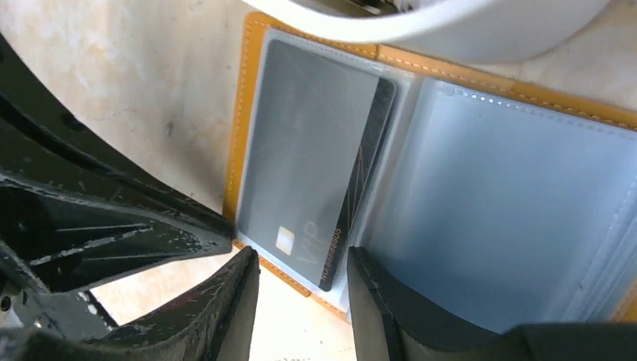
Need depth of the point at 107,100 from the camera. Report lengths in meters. Roughly 0.242 m.
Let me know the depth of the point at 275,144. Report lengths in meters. Roughly 0.162 m.
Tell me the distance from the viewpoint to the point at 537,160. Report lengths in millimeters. Roughly 108 mm.
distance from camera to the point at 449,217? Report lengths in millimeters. Roughly 124 mm.
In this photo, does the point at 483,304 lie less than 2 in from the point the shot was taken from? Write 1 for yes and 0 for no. 0
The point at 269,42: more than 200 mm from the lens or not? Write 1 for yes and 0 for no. 0
